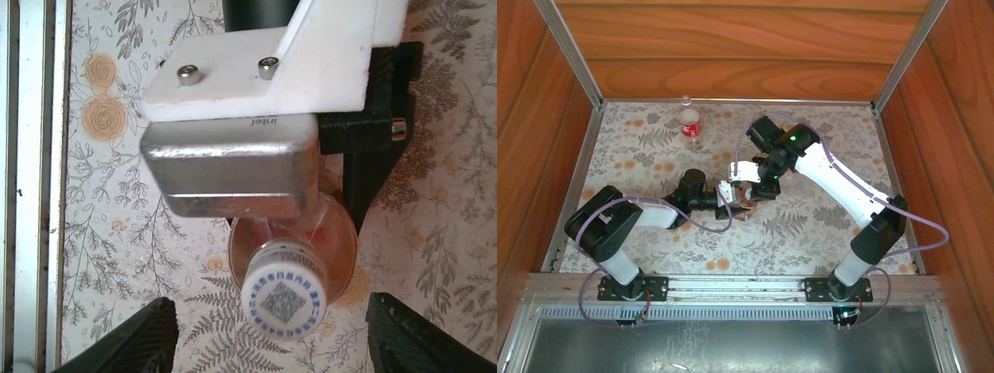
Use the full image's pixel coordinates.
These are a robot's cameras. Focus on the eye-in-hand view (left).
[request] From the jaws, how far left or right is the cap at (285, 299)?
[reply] 0.5 cm to the right
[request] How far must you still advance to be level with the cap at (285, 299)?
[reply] approx. 0.7 cm
